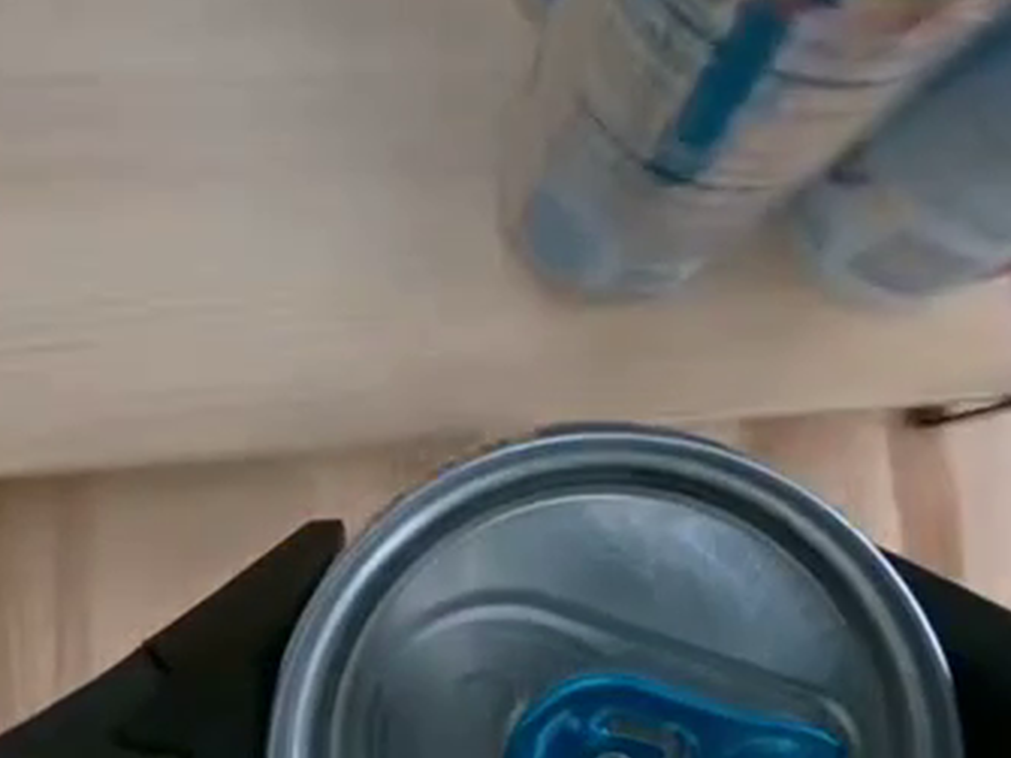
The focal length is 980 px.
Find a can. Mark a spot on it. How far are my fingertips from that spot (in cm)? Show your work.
Where the fingertips would meet: at (598, 561), depth ~ 10.9 cm
Can: at (617, 738), depth ~ 7.7 cm
Forward = object depth - fingertip depth = 7.7 - 10.9 = -3.2 cm
Right of the fingertips ~ -0.2 cm
Down from the fingertips ~ 0.8 cm
Distance = sqrt(forward**2 + right**2 + down**2) = sqrt((-3.2)**2 + (-0.2)**2 + 0.8**2) = 3.3 cm
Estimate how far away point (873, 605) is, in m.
0.080
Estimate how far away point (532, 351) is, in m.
0.220
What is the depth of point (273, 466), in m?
0.250
